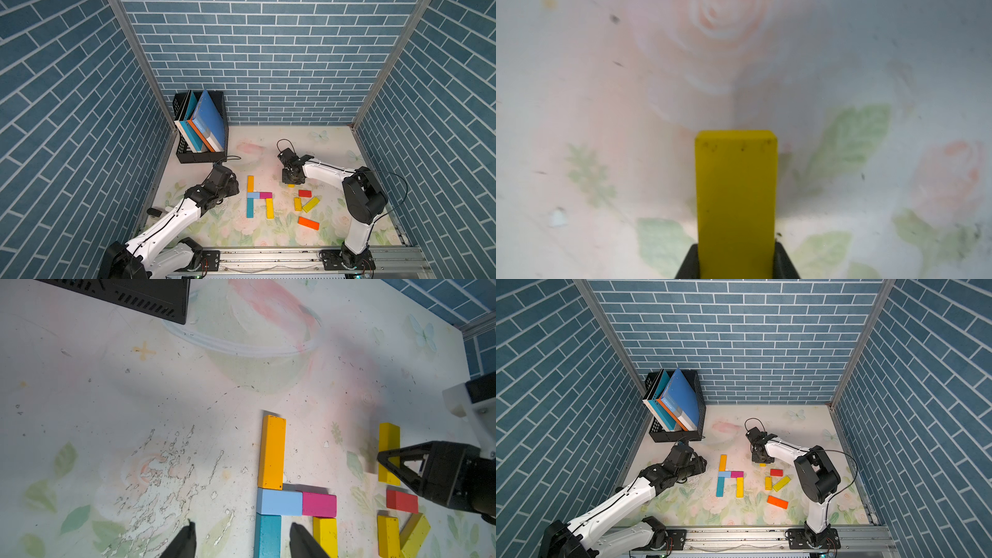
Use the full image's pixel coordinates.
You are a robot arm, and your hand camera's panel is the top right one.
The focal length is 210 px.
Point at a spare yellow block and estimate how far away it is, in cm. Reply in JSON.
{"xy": [736, 196], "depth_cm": 7.6}
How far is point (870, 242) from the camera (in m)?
0.122
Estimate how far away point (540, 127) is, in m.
0.113
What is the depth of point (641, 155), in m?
0.115
